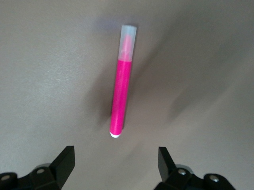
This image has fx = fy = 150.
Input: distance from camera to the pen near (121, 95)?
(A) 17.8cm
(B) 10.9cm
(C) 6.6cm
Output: (A) 17.8cm
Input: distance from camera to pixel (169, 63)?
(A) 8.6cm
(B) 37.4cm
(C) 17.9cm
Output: (C) 17.9cm
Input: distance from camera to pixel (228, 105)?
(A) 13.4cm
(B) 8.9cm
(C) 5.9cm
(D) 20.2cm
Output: (D) 20.2cm
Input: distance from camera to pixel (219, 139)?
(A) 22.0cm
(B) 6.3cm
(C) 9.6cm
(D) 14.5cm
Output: (A) 22.0cm
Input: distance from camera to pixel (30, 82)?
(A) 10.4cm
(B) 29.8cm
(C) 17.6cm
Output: (C) 17.6cm
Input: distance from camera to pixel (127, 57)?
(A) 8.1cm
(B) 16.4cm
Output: (B) 16.4cm
